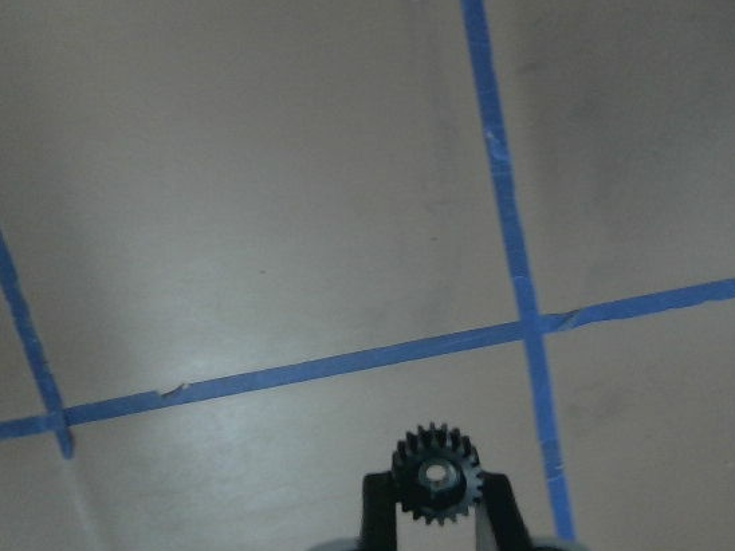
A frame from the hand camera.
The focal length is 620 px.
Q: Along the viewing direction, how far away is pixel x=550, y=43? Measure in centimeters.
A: Roughly 27.8 centimeters.
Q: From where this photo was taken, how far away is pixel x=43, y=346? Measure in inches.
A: It's roughly 12.5 inches from the lens.
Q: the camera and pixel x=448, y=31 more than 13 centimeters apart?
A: Yes.
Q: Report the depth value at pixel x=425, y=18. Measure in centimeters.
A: Maybe 27.8 centimeters.
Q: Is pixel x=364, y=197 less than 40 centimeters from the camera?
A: Yes.
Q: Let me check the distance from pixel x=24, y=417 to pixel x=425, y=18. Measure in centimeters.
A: Roughly 28.1 centimeters.
